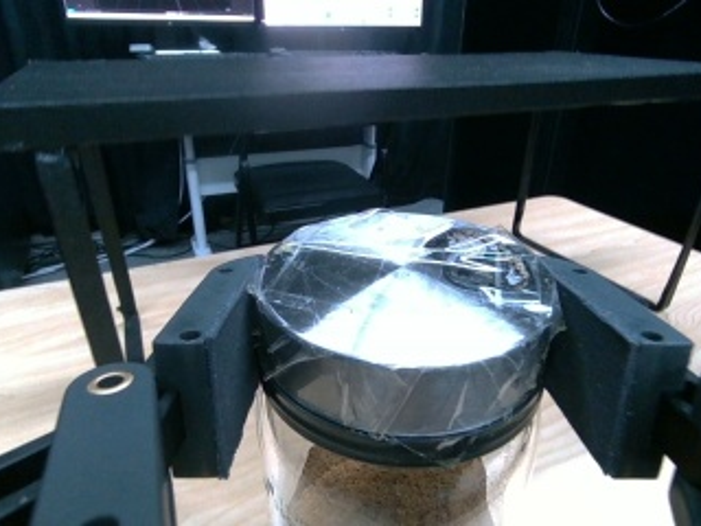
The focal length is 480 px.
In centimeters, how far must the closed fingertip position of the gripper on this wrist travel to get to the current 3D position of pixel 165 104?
12.8

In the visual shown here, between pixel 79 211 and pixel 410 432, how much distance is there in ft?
0.538

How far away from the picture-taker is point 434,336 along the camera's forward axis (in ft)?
0.236

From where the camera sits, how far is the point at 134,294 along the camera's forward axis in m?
0.436

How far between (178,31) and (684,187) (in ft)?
5.622

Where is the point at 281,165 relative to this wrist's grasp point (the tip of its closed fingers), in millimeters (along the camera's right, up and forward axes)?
(-238, 329, 1455)

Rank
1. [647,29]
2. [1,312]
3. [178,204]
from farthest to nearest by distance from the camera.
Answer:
1. [178,204]
2. [647,29]
3. [1,312]

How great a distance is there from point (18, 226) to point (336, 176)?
1277 millimetres

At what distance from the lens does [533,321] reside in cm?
7.7

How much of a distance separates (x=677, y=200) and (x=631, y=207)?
0.413 ft

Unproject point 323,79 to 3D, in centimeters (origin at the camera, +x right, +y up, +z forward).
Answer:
(-1.5, 9.8, 25.3)

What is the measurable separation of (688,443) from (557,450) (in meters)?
0.251

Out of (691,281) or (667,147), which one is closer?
(691,281)

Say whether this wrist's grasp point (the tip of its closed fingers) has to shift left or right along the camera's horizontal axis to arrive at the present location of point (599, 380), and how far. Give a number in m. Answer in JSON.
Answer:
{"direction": "right", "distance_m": 0.030}

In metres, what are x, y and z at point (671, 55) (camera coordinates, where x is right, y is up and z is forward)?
(0.798, 0.515, 1.177)

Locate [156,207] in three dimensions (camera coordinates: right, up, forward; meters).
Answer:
(-0.867, 0.250, 2.107)

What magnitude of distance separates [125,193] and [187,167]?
0.403 m

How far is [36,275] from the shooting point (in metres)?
1.781

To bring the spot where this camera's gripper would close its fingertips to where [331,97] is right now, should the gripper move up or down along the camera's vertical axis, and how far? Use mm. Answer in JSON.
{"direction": "up", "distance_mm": 80}

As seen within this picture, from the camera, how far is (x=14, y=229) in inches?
67.49

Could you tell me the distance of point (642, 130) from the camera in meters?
1.276

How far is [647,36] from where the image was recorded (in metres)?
1.223

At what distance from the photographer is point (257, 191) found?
52.83 inches

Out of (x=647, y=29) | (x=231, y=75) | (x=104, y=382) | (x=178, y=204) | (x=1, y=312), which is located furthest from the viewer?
(x=178, y=204)

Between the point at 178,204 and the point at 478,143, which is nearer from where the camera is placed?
the point at 478,143

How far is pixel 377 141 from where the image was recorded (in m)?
2.008

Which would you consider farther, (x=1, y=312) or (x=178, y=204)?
(x=178, y=204)
